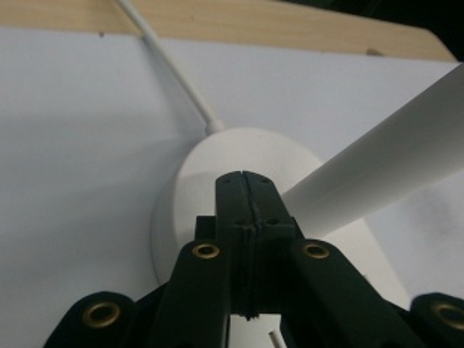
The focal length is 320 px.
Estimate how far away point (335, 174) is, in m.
0.100
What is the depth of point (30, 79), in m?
0.150
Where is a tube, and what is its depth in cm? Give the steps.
Location: (417, 149)
Endpoints: (402, 107), (449, 173)
Size in the image = sqrt((449 - 402)**2 + (173 - 107)**2) = 81 px
Real size ~ 2.0 cm
Distance = focal length * real size / size in the image = 320 * 2.0 / 81 = 7.9 cm
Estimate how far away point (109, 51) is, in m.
0.178
